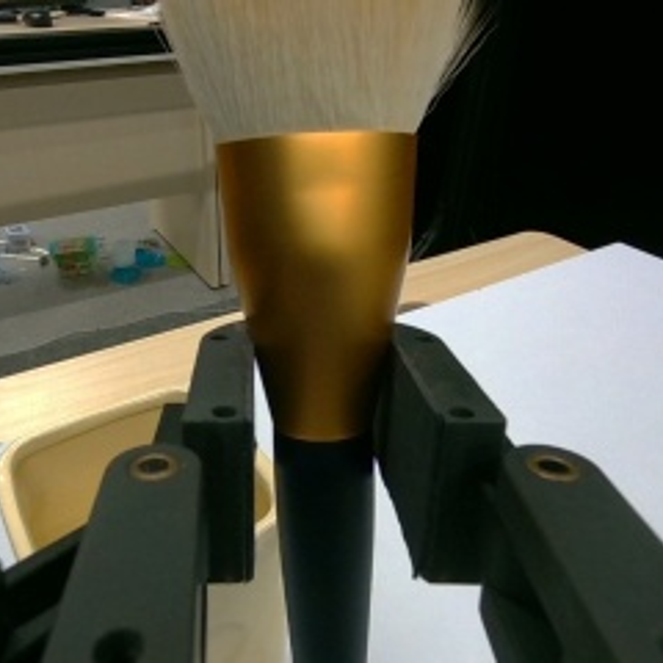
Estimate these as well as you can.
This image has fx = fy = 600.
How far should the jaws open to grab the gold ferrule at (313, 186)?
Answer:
0.022 metres.
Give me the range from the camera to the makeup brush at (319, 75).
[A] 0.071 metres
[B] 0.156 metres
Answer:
A
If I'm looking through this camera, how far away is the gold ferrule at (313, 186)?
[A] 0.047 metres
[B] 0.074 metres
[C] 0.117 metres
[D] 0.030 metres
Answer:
B
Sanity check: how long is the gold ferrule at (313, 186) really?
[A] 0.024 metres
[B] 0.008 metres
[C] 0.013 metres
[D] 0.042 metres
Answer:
D
